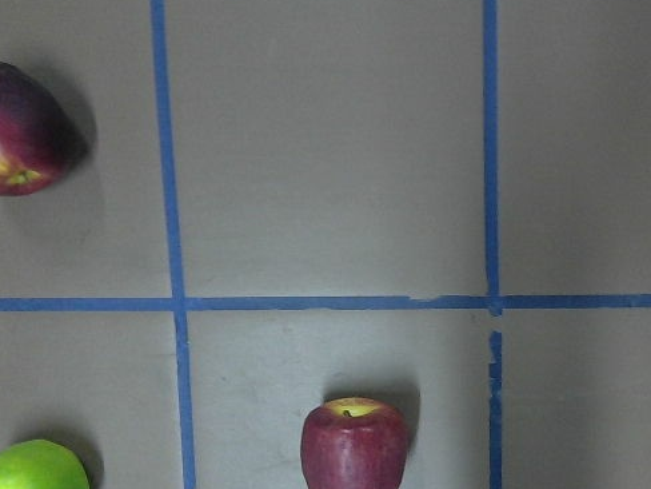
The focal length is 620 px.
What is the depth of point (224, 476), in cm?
48.9
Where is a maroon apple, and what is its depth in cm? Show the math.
Pixel: (355, 444)
Edge pixels: (300, 454), (406, 454)
Size in pixels = 406 − 300 = 106 px
Actual size ≈ 7.2 cm
Depth = focal length × actual size / size in pixels = 620 × 7.2 / 106 = 42.1 cm
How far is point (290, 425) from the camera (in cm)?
48.2
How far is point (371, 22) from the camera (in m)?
0.442
